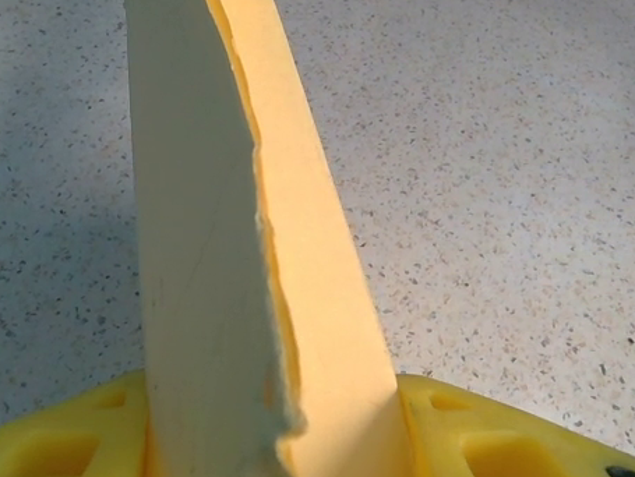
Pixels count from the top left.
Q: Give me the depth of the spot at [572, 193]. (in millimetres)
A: I'd estimate 336 millimetres.
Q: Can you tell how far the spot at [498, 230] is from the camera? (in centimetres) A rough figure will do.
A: I'd estimate 31 centimetres.
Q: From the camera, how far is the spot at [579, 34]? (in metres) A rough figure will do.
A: 0.44 metres.
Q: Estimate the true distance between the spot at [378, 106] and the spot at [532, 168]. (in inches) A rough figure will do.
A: It's about 4 inches.
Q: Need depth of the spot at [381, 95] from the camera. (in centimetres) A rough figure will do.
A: Somewhere near 35 centimetres.
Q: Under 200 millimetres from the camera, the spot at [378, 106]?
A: nope
